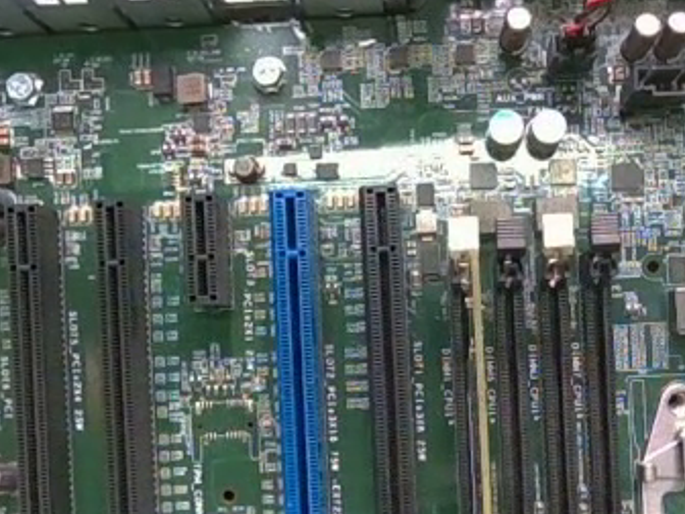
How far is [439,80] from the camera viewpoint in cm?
19.5

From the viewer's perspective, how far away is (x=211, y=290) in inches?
7.40

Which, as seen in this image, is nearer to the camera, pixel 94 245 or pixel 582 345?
pixel 582 345

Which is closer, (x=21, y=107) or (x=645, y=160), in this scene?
(x=645, y=160)

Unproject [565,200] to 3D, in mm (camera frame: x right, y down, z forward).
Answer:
(52, -13, 185)

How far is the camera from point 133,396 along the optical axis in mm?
193

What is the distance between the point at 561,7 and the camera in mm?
192

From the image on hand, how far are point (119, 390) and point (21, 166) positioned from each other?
0.194 feet

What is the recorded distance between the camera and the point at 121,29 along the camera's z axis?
20.7 centimetres

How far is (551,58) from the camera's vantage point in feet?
0.612

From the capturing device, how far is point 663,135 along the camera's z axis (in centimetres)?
18.6

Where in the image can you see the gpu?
[484, 439]

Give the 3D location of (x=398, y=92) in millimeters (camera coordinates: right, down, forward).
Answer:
(14, -39, 196)

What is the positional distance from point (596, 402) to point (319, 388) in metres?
0.065

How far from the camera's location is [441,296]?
0.189 m

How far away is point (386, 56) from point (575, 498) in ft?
0.374

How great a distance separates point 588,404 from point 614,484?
20 millimetres
